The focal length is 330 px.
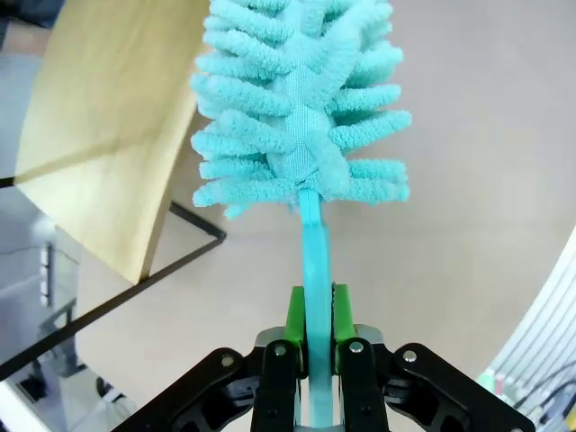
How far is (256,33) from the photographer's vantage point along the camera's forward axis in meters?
0.097

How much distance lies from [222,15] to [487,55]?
12.43 inches

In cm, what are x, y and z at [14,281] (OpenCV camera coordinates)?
(-153.2, 33.8, 133.2)

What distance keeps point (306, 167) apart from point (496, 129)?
296 mm

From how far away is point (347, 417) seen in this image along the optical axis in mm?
72

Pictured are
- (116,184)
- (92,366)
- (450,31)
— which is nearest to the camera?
(116,184)

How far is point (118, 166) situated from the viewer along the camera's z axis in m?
0.213

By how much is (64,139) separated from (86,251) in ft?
0.942

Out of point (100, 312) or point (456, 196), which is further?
point (456, 196)

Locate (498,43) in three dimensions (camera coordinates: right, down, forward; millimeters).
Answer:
(228, -194, 268)

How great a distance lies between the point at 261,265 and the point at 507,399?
0.536 metres

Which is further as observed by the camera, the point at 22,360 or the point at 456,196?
the point at 456,196

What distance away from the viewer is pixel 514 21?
256mm

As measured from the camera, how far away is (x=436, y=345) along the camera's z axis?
348 mm

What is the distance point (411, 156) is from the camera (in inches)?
12.50

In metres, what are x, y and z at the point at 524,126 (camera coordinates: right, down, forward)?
(0.254, -0.102, 0.280)

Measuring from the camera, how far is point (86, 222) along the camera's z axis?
0.758ft

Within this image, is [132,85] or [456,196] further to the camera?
[456,196]

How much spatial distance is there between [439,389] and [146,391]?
1.839 ft

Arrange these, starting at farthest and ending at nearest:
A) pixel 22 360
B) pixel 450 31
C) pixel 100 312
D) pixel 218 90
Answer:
pixel 450 31 > pixel 100 312 > pixel 22 360 > pixel 218 90

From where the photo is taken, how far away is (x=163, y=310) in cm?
42.9

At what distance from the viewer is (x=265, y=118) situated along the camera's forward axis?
103 mm
